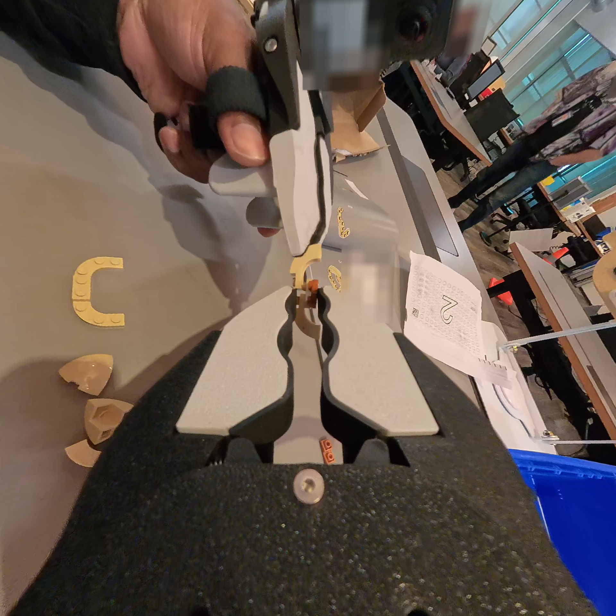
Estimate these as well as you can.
- How far away from the viewer does the spot at pixel <595, 446> sit in m?
= 1.105
- How far is the spot at pixel <134, 88> from me, looking through this camera in m?
= 0.182
- Quick one: depth of the printed paper at <443, 306> in m?
= 0.370
- Between the tan C-shaped plate at <81, 288> and the spot at pixel <355, 349>, which is at greater depth?
= tan C-shaped plate at <81, 288>
